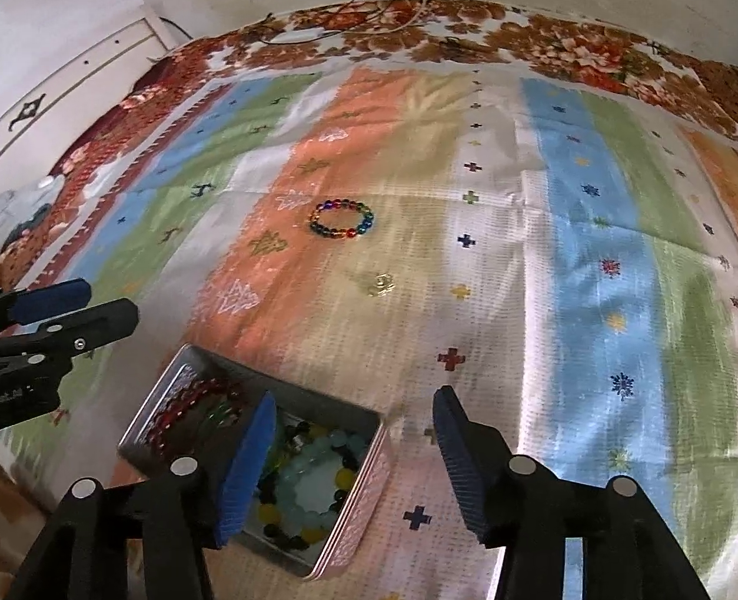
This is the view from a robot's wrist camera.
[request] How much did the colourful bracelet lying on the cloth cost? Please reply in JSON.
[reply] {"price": null, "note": "can't tell the price from the photo"}
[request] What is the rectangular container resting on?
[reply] It is resting on a striped, multicoloured cloth.
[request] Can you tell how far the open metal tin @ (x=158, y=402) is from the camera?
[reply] approximately 19.2 centimeters
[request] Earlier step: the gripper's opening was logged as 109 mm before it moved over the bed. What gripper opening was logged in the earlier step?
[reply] The logged gripper opening was 109 mm.
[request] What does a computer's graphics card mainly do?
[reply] It mainly produces the images that are shown on the screen.
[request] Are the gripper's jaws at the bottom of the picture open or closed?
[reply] The gripper is open, with a wide gap between its two jaws.
